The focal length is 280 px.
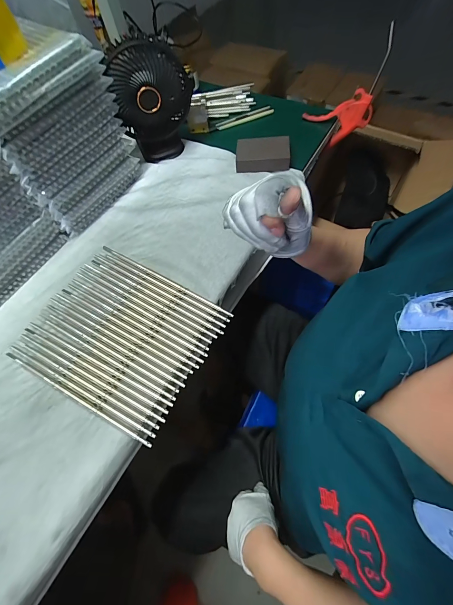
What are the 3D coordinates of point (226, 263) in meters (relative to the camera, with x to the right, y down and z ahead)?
(0.000, -0.062, 0.439)

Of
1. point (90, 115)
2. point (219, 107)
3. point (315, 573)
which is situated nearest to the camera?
point (315, 573)

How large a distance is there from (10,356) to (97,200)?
297 mm

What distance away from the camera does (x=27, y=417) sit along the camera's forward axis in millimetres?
368

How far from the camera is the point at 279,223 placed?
0.232 metres

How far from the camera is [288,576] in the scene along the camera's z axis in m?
0.315

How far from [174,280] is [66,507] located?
0.308m

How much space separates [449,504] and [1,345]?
54.0 cm

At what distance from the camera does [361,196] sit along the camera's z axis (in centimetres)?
69.6

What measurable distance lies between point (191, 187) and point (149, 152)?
13.3cm

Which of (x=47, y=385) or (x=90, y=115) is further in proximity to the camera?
(x=90, y=115)

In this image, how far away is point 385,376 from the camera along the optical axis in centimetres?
20.3

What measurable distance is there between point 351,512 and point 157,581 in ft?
2.966

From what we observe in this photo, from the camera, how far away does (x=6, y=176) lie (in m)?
0.387

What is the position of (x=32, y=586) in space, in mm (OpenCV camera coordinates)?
(-205, 301, 294)

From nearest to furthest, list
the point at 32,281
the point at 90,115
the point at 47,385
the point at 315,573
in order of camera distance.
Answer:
1. the point at 315,573
2. the point at 47,385
3. the point at 90,115
4. the point at 32,281

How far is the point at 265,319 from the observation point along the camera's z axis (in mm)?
582

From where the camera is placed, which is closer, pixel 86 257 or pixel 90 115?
pixel 90 115

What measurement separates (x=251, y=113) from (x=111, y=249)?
0.412m

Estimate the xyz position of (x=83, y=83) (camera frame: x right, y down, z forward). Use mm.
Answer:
(-204, -311, 394)

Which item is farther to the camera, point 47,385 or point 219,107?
point 219,107

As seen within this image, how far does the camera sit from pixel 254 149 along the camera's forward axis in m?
0.498

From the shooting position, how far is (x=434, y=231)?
0.777ft
